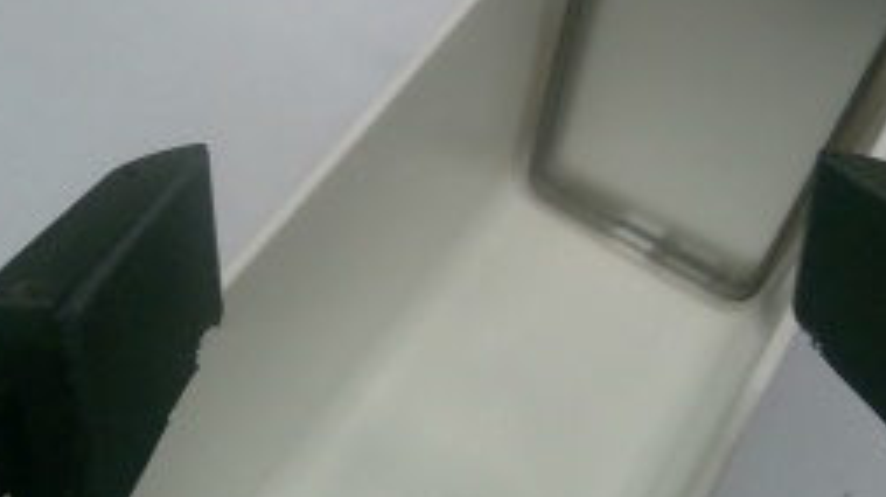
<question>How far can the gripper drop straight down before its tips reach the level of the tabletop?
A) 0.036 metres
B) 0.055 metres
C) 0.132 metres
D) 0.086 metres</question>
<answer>C</answer>
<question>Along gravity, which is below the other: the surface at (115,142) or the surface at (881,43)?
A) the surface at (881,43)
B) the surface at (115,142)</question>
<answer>B</answer>
